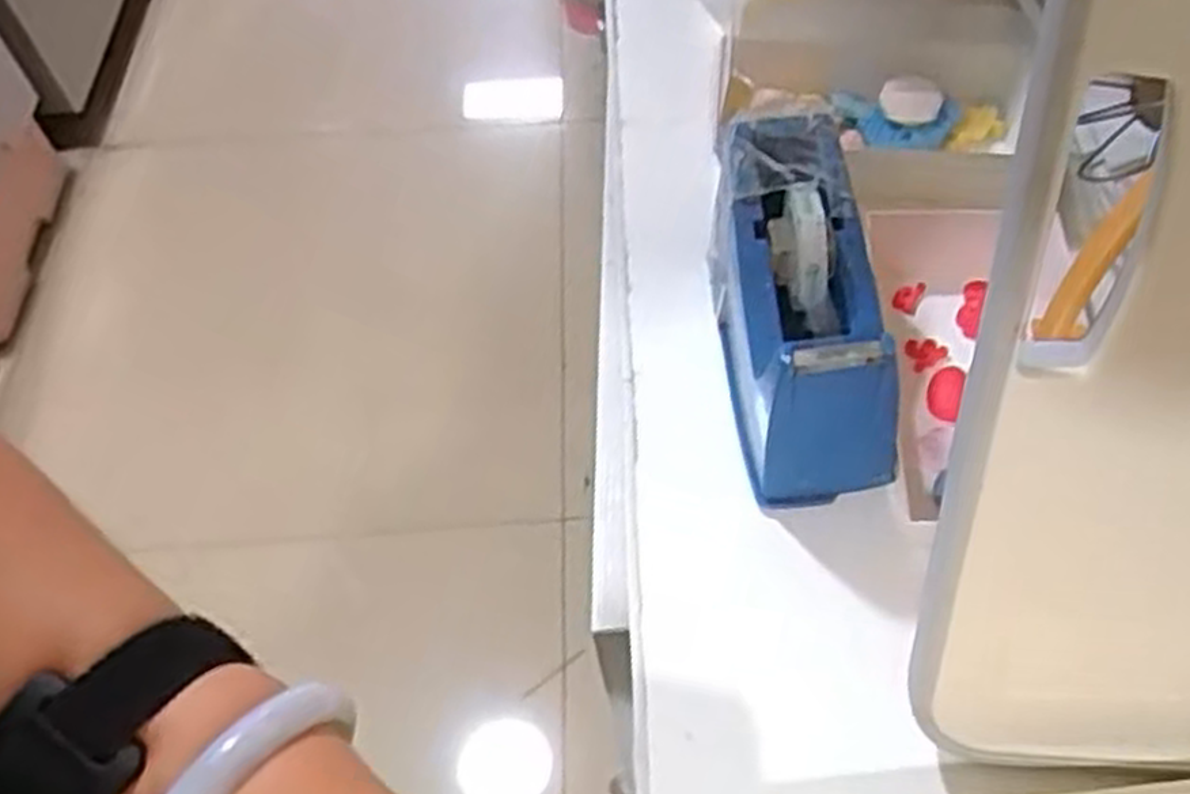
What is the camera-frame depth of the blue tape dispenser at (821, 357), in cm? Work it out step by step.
Edge pixels: (753, 112), (830, 503)
True span across the line of sight ≈ 15.7 cm
Span in pixels = sqrt((830 - 753)^2 + (503 - 112)^2) = 399 px
Focal length ≈ 1080 px
Distance = focal length * true span / span in pixels = 1080 * 15.7 / 399 = 42.5 cm
